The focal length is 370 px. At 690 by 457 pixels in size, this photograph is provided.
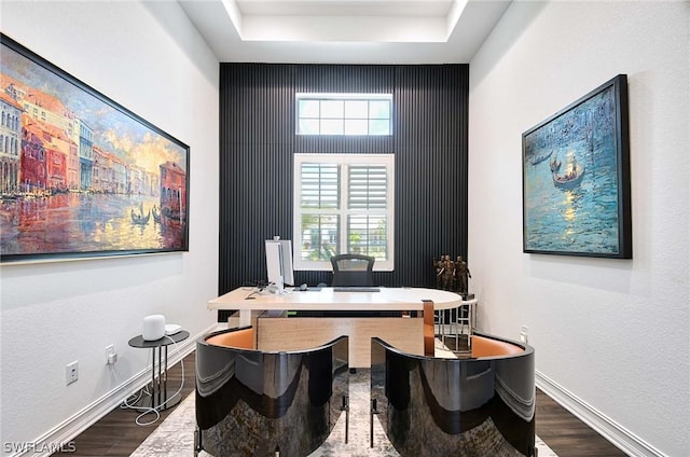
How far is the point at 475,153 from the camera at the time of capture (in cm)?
466

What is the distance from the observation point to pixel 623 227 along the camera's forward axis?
2113 mm

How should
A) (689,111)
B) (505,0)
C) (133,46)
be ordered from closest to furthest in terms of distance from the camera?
(689,111)
(133,46)
(505,0)

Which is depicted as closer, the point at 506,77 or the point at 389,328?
the point at 389,328

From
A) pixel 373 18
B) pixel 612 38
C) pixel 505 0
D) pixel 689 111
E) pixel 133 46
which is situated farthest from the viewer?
pixel 373 18

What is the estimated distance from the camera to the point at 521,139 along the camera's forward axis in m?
3.45

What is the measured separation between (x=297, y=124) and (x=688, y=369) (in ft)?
14.5

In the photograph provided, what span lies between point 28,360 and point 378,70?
4604mm

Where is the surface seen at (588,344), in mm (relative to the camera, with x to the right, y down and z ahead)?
(1606, 766, 2445)

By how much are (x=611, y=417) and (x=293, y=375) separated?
1957mm

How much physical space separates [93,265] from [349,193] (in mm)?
3150

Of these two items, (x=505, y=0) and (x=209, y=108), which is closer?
(x=505, y=0)

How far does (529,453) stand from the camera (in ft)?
5.31

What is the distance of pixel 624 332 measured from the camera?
2.13 metres

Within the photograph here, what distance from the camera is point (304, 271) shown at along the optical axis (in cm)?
493

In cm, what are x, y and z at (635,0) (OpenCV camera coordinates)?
(164, -129, 209)

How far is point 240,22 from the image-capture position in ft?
14.1

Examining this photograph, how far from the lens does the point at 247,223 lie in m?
4.94

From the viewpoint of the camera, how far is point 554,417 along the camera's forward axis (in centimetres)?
251

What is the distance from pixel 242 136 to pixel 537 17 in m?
3.54

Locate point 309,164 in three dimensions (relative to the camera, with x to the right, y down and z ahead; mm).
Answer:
(-469, -858, 4953)

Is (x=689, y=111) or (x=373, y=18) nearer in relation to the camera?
(x=689, y=111)

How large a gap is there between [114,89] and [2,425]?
6.93 feet
